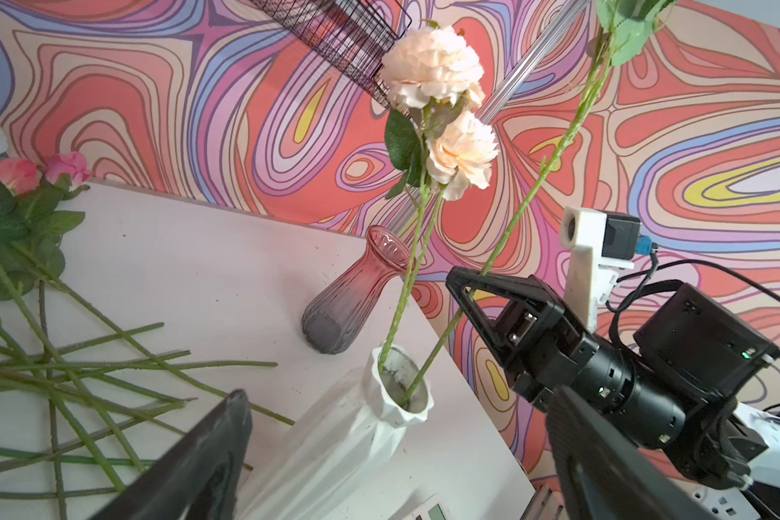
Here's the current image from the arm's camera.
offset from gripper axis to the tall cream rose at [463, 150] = right: 5.1 cm, up: 2.1 cm
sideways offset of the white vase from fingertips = left: 4.5 cm
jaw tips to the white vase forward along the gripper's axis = 10.7 cm
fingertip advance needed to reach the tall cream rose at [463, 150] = 18.4 cm
